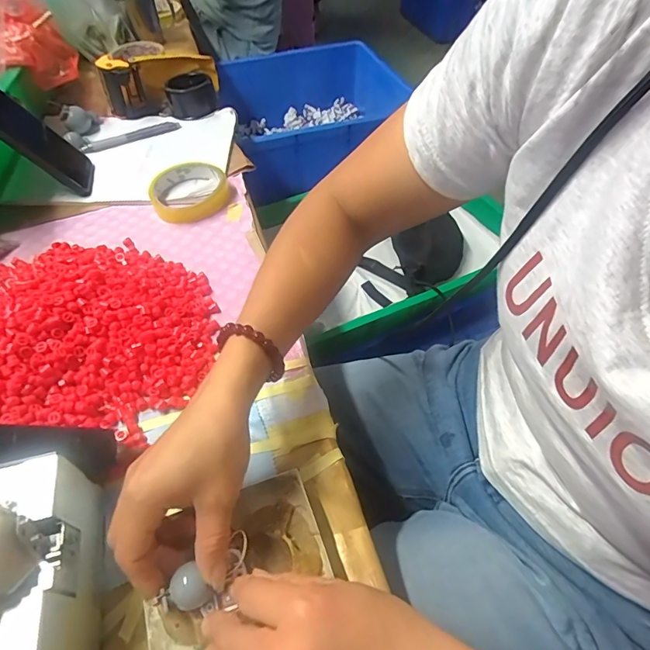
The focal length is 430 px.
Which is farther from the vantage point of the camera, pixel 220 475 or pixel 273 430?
pixel 273 430

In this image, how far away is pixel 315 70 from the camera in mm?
1356

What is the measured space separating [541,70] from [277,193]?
841 millimetres

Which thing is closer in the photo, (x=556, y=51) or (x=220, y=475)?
(x=556, y=51)

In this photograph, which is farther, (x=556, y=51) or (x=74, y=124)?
(x=74, y=124)

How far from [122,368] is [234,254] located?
0.592 feet

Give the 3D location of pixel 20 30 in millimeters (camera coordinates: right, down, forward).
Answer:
(-466, -450, 664)

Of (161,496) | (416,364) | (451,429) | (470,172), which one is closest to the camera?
(161,496)

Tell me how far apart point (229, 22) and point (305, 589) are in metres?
1.606

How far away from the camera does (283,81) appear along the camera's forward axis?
1.325 metres

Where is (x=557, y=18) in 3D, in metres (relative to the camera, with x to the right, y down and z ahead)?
(0.105, -0.139, 0.196)

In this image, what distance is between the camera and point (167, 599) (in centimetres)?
25.3

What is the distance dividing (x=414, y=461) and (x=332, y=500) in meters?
0.161

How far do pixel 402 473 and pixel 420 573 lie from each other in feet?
0.404

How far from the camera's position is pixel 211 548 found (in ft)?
0.821

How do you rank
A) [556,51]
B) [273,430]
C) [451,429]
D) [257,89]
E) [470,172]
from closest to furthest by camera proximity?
1. [556,51]
2. [470,172]
3. [273,430]
4. [451,429]
5. [257,89]

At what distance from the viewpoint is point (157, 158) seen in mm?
681

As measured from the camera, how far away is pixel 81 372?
1.234ft

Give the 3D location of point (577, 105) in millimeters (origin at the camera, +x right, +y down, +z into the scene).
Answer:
(115, -101, 198)

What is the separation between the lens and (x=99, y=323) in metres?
0.392

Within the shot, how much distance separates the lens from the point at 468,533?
0.375 metres

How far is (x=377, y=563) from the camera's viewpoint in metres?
0.304

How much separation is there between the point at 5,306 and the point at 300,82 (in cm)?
122.2
